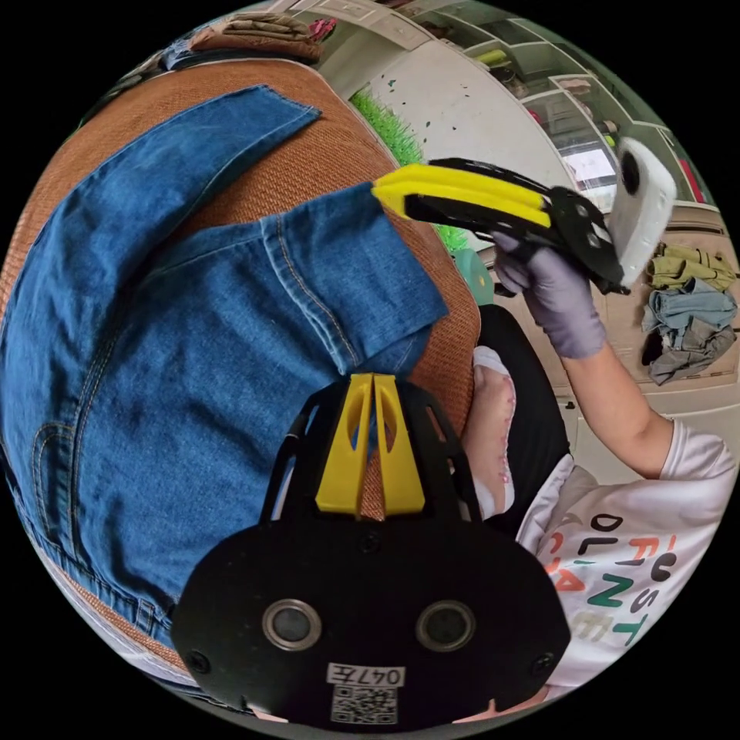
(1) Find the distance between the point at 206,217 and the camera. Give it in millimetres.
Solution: In camera coordinates, the point at 206,217 has a depth of 139 millimetres.
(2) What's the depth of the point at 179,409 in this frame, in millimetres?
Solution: The distance between the lens and the point at 179,409 is 129 millimetres.
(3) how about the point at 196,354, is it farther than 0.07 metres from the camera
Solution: yes
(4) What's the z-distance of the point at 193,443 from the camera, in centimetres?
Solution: Relative to the camera, the point at 193,443 sits at a depth of 13.2 centimetres.
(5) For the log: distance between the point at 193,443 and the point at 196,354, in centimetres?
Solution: The direct distance between the point at 193,443 and the point at 196,354 works out to 7.0 centimetres.
